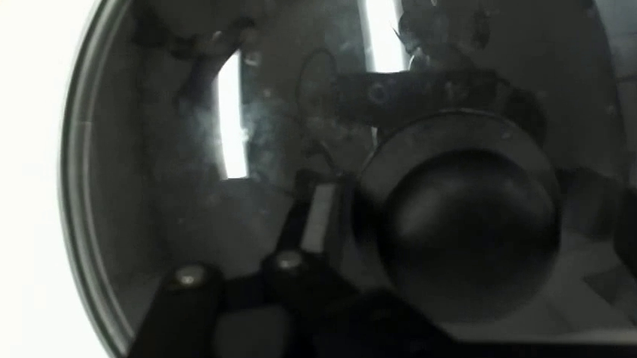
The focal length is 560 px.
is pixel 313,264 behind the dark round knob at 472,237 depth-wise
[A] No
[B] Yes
[A] No

